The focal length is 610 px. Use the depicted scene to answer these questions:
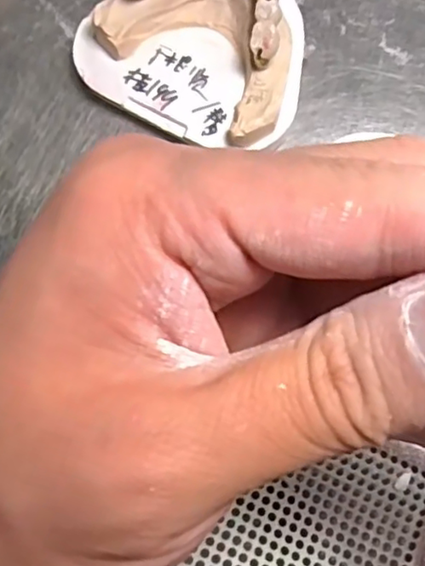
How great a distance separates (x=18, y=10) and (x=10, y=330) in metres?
0.180

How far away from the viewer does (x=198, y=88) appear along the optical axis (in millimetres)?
210

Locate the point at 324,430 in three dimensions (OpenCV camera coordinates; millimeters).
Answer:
(16, 21, 87)

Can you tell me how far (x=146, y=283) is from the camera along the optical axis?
0.304 feet

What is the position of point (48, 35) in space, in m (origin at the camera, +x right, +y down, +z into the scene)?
(-0.060, -0.092, 0.228)

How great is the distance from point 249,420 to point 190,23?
16.9 centimetres

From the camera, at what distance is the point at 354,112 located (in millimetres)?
214

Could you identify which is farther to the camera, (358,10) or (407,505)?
(358,10)

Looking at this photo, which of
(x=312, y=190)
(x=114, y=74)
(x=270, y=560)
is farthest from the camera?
(x=114, y=74)

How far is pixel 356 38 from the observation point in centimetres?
22.0

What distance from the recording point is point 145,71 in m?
0.211

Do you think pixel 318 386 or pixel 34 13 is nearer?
pixel 318 386

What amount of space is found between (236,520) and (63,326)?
113 millimetres

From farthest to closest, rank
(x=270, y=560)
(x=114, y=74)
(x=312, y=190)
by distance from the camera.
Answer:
(x=114, y=74) > (x=270, y=560) > (x=312, y=190)

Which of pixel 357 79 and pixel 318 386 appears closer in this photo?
pixel 318 386

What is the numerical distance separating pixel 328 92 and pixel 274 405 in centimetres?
15.9

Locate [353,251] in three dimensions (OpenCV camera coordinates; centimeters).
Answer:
(2.0, -0.4, 8.3)

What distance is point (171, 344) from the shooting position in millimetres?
98

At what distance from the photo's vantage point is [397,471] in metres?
0.188

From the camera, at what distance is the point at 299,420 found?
8.7cm

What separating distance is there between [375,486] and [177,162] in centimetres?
13.8

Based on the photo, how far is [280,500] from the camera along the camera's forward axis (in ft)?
0.608

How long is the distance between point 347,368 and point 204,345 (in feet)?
0.081
